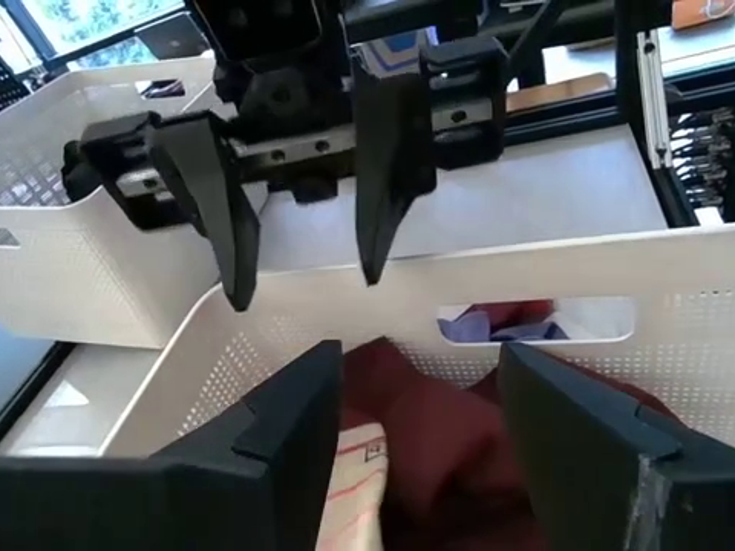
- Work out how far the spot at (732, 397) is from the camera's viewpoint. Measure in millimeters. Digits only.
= 207
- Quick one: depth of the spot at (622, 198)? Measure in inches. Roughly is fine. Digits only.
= 21
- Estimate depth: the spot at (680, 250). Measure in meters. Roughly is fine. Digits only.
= 0.17
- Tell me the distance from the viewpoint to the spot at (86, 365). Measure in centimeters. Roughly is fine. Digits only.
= 62
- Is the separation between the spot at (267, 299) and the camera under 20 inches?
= yes
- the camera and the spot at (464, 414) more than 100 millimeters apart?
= yes
